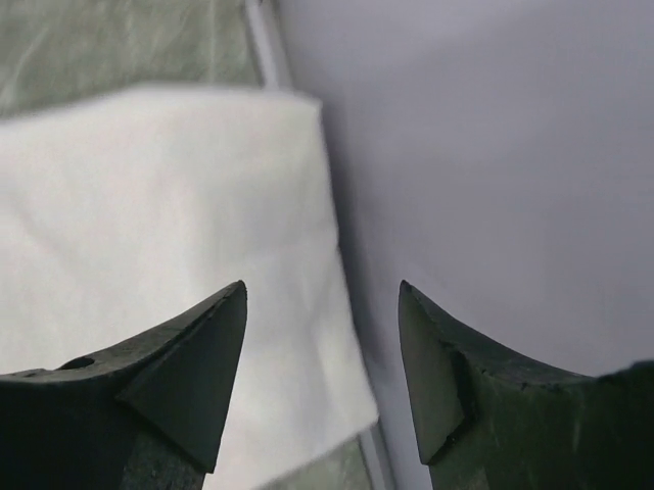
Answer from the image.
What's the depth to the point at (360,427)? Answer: 27.5 cm
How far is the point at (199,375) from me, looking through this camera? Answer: 9.8 cm
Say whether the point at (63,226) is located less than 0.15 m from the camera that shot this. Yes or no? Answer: No
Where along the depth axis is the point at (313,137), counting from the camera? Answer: 24.2 cm
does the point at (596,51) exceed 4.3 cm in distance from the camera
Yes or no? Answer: Yes
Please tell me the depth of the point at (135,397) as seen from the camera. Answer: 6.8 cm
